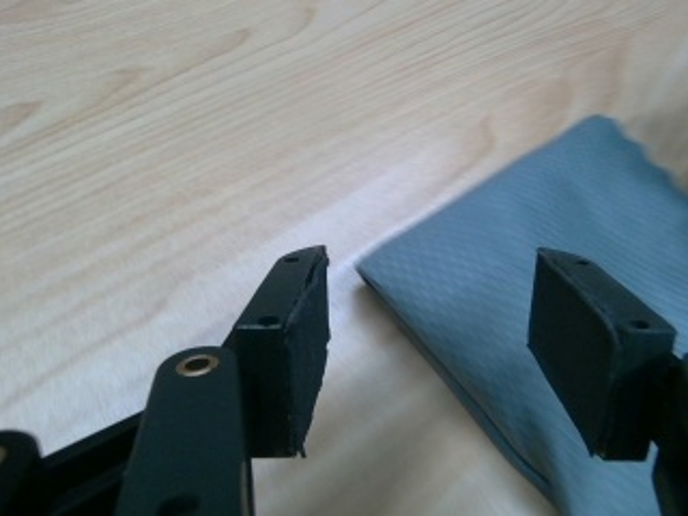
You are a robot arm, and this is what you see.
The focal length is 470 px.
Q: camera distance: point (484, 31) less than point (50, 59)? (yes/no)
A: no
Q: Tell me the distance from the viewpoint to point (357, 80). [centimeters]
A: 19.0
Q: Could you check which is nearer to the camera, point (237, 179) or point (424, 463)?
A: point (424, 463)
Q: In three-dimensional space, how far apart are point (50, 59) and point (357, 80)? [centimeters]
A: 11.6
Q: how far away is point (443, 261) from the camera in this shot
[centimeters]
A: 13.3
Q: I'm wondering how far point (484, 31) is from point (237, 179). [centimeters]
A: 14.1
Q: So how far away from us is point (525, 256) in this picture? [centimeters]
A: 13.0
